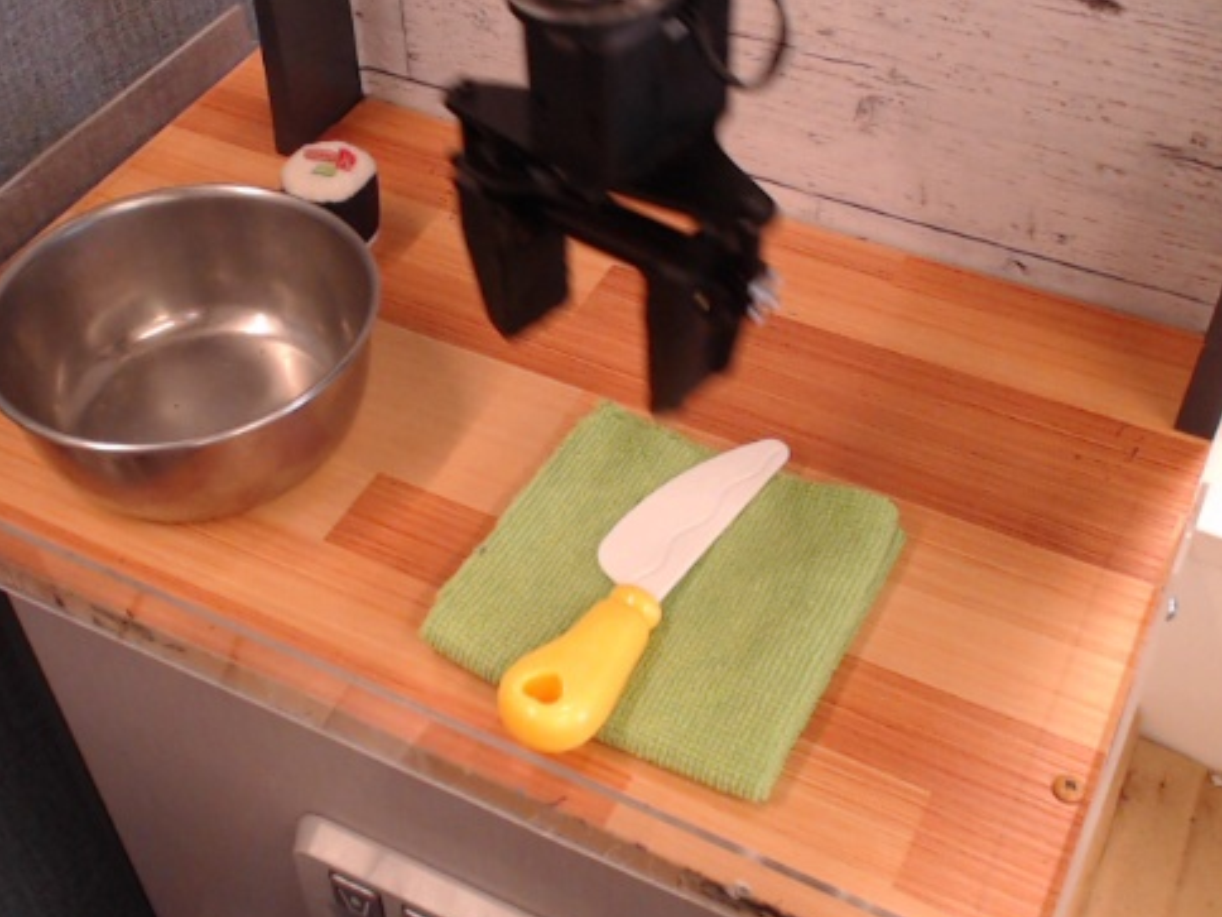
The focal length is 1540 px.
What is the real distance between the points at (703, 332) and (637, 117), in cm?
5.4
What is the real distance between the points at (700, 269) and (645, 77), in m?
0.046
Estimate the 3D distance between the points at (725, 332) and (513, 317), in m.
0.063
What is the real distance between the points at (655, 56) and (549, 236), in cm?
7.9
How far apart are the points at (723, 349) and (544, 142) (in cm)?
7.3
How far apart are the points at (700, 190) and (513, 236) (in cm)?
6.9
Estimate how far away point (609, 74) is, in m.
0.346
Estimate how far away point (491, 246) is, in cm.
40.4
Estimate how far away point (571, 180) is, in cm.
36.9
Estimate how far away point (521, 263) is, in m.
0.416
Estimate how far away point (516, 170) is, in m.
0.402
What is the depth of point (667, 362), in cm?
38.2
